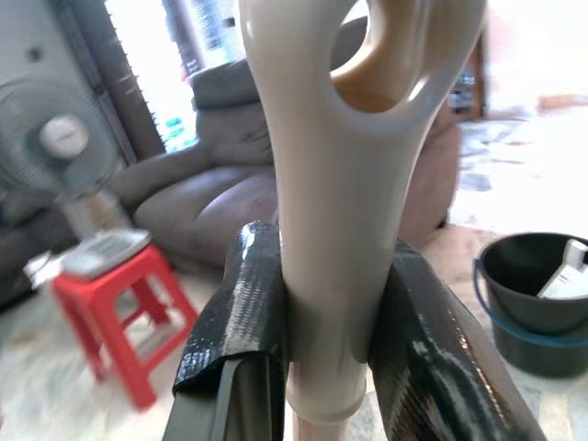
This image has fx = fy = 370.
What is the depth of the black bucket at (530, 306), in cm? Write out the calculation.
Actual size ≈ 33.0 cm
Edges: (530, 233), (530, 371)
Size in pixels = 371 − 233 = 138 px
Depth = focal length × actual size ÷ size in pixels = 370 × 33.0 ÷ 138 = 88.5 cm
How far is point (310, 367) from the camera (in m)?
0.08
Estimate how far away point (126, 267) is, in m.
1.05
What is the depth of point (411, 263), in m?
0.07
